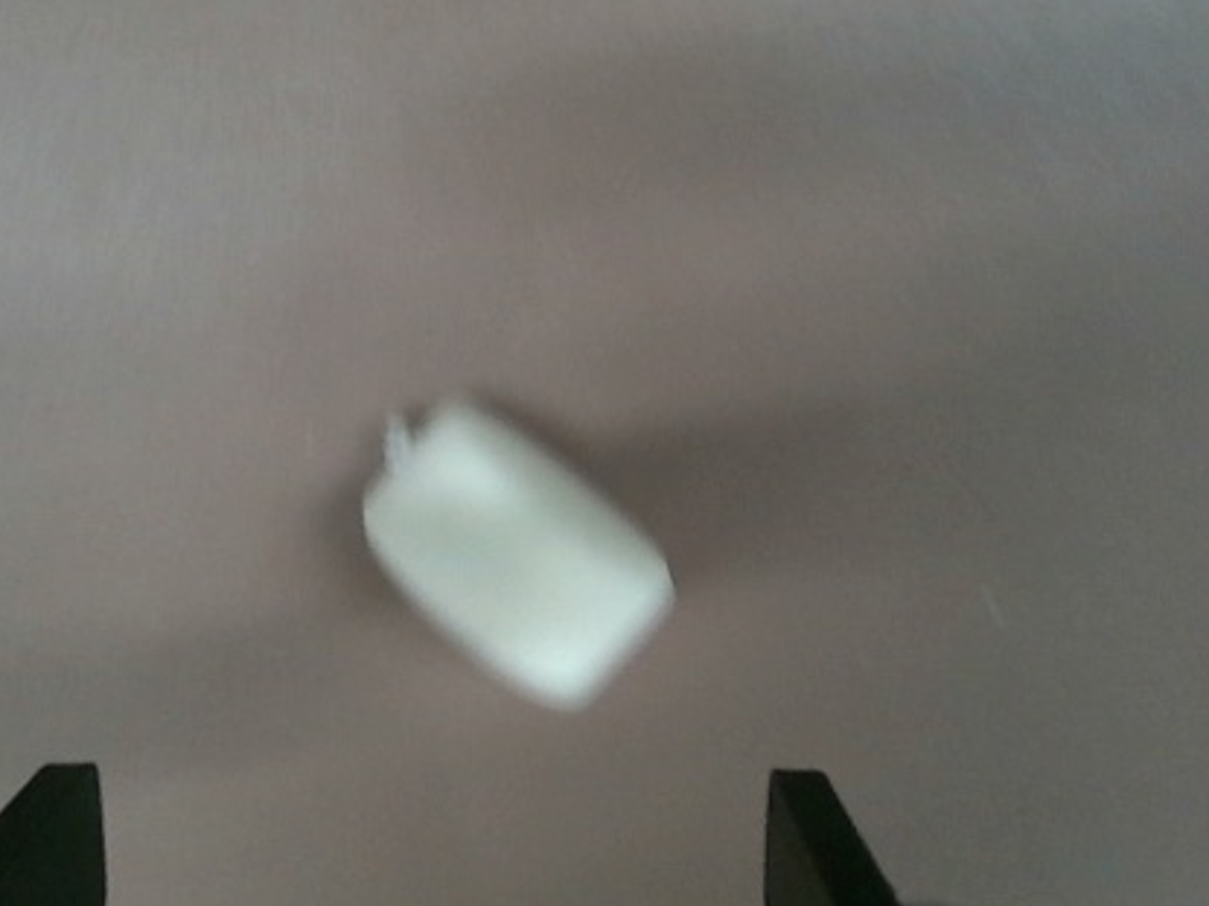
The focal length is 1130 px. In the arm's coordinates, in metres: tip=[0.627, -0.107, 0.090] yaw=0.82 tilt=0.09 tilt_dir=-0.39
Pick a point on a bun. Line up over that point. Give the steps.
Bun: pixel (522, 549)
Where the gripper would land: (446, 599)
Gap right in the image ~ 0.017 m
Gap up in the image ~ 0.021 m
Image right, in the arm's axes = (cos(yaw), sin(yaw)) = (cos(0.82), sin(0.82)) = (0.682, 0.731)
Image up, in the arm's axes = (-sin(yaw), cos(yaw)) = (-0.731, 0.682)
Move = gap right * image right + gap up * image up = 0.017 * (0.682, 0.731) + 0.021 * (-0.731, 0.682) = (-0.004, 0.027) m
New position = tip + move = (0.627, -0.107) + (-0.004, 0.027) = (0.623, -0.080) m
Length of the move = sqrt((-0.004)**2 + 0.027**2) = 0.027 m
Lined up already (within 0.02 m)? 0.027 >= 0.02, so no
